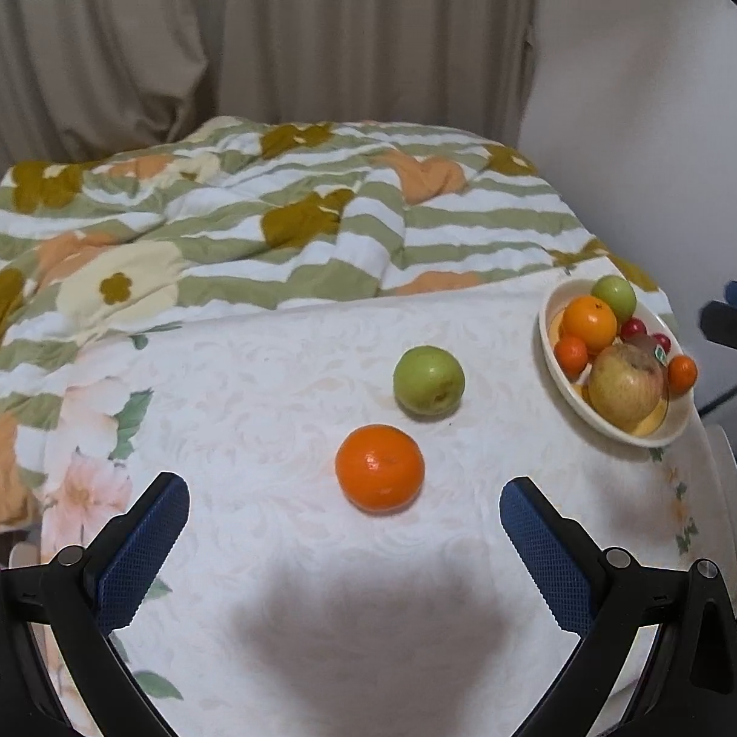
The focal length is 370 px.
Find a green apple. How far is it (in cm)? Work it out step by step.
Pixel: (429, 380)
Edge pixels: (392, 383), (465, 383)
Span in pixels = 465 - 392 = 73 px
Physical span ≈ 5.3 cm
Distance = focal length * physical span / span in pixels = 370 * 5.3 / 73 = 26.9 cm
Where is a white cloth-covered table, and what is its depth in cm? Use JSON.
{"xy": [258, 394], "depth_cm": 29.5}
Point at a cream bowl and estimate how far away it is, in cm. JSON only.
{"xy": [560, 298], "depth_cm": 33.1}
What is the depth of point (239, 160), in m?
0.85
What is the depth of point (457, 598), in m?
0.21
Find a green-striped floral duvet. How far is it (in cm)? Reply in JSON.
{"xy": [228, 231], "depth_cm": 66.6}
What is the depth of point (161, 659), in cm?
17.6
